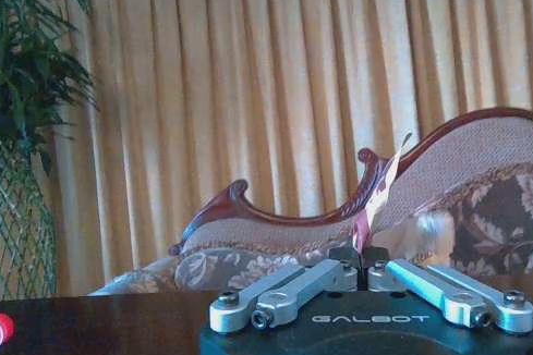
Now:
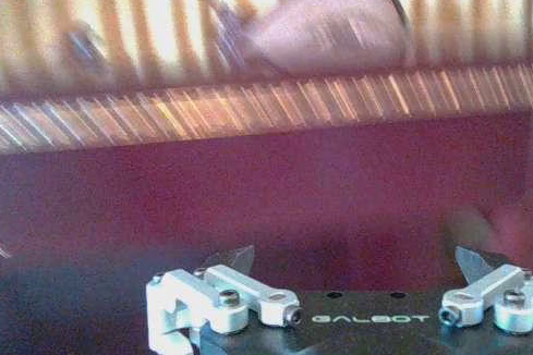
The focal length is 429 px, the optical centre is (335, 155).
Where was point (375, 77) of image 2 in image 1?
out of view
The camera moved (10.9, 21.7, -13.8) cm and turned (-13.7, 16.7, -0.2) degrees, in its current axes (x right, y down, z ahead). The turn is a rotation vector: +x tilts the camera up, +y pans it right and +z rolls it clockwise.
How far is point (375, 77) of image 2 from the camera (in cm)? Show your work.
Same point in image 1: out of view, so can't triangulate
Estimated depth ≈ 47.3 cm
